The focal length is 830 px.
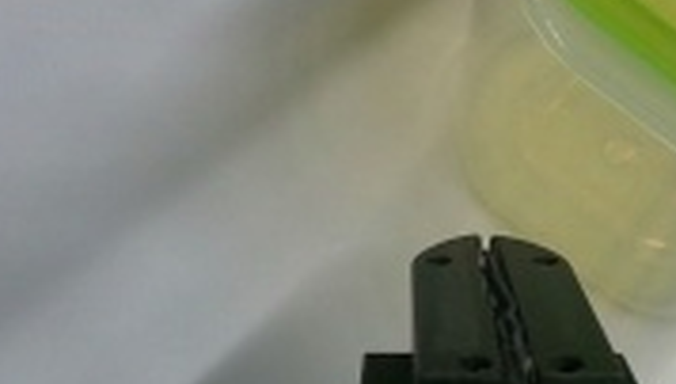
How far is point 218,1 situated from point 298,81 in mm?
22

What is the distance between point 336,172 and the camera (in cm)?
14.8

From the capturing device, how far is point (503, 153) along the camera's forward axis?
0.156 m

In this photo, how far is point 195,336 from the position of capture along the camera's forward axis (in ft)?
0.413

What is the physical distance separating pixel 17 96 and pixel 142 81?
2.0 cm

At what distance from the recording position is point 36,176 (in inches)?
5.27

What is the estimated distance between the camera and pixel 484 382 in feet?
0.252

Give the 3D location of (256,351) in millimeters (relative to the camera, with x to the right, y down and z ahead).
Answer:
(-12, 25, 127)

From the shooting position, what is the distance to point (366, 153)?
15.2 cm

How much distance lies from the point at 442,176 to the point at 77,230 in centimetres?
6.3

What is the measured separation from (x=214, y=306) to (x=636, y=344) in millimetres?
77

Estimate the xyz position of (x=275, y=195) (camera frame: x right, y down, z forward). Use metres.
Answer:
(-0.010, 0.001, 0.142)

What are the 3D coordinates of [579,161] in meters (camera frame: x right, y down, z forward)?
(0.047, -0.006, 0.160)

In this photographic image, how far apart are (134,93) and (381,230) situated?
0.048 meters

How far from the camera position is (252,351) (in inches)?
4.98

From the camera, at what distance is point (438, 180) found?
150 millimetres

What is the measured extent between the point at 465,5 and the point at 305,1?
3.5 cm

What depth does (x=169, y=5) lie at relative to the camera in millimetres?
158
